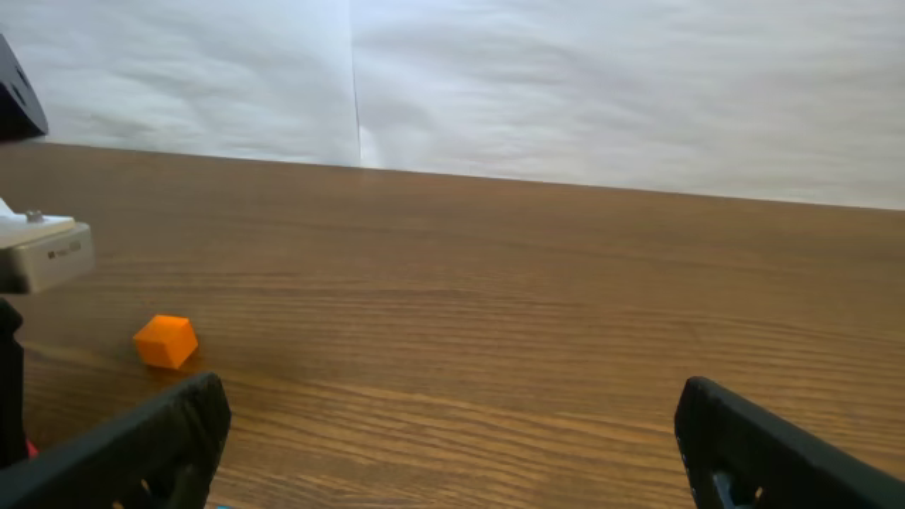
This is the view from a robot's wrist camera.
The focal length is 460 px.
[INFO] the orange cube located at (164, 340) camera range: 32.3 centimetres.
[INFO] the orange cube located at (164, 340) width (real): 4.2 centimetres.
